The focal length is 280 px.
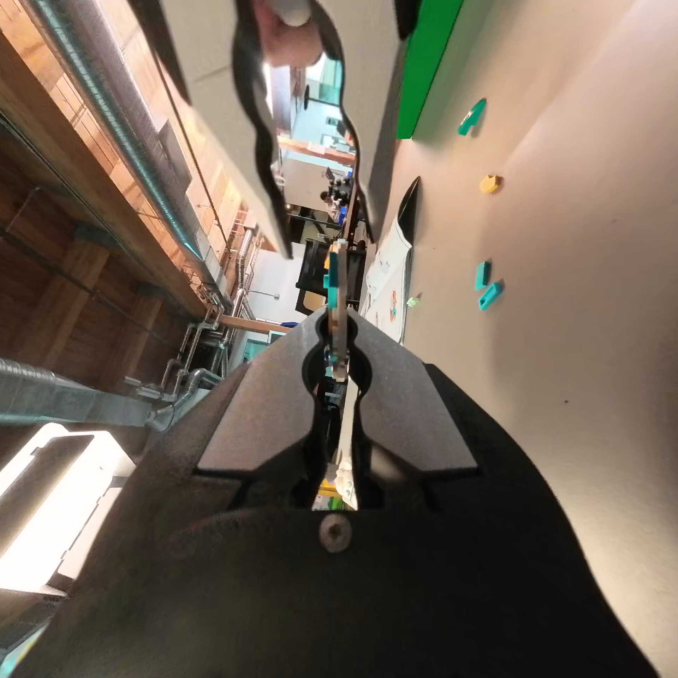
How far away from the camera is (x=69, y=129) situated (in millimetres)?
2132

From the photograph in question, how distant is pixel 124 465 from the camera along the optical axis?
63.2 cm

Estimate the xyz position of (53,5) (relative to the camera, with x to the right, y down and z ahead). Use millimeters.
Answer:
(-1675, -1955, 1667)

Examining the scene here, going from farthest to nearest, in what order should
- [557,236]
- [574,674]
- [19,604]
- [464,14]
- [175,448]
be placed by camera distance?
[19,604] > [464,14] > [557,236] > [175,448] > [574,674]

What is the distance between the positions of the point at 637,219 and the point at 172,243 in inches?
207.63

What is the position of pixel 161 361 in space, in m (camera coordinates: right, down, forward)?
(-2.944, 0.377, 4.710)

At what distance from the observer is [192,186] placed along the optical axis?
455.1 cm

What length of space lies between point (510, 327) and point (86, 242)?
13.274ft

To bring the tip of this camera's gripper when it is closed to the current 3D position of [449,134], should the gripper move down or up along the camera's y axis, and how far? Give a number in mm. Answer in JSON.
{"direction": "up", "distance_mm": 198}

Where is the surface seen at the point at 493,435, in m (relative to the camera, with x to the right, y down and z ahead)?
(0.039, 0.025, 0.072)

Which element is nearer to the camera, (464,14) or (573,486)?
(573,486)

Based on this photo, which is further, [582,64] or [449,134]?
[449,134]

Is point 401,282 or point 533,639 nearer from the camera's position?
point 533,639

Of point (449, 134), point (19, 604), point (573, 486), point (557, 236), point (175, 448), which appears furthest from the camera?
point (19, 604)

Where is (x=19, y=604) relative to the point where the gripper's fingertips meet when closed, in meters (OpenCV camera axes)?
(-3.030, 2.529, 2.546)

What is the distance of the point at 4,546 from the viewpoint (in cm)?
38.0

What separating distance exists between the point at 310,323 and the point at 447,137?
0.999 ft

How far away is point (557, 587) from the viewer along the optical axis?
4.7 cm

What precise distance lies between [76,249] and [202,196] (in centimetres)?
247.7

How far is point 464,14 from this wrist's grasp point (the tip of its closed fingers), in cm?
42.0

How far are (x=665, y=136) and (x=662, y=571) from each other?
123 mm

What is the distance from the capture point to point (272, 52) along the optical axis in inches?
5.68

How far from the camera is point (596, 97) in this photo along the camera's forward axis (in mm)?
117

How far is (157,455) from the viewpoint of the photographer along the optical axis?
0.219 feet

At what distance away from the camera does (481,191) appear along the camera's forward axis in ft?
0.661

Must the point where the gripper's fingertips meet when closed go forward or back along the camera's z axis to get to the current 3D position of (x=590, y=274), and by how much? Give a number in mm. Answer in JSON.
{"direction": "back", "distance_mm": 48}

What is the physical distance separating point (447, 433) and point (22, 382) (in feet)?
10.291
